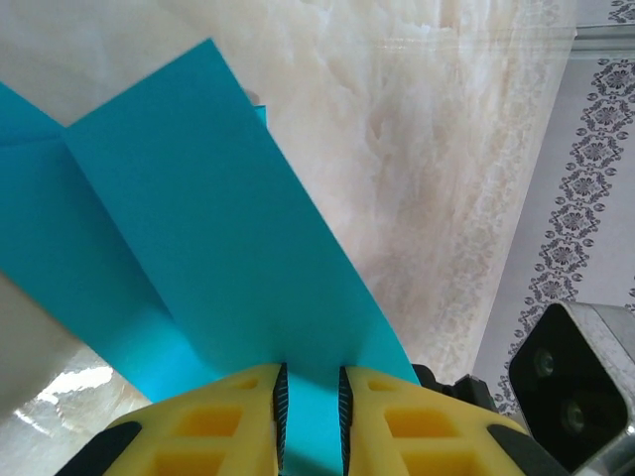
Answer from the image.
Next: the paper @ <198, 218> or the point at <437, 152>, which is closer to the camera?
paper @ <198, 218>
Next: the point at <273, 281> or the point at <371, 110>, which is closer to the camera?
point at <273, 281>
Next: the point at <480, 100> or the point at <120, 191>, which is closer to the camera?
point at <120, 191>
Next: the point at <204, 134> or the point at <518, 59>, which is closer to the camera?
point at <204, 134>
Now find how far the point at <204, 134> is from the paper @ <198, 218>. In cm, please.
1.7
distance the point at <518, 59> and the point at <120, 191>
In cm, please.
38.0
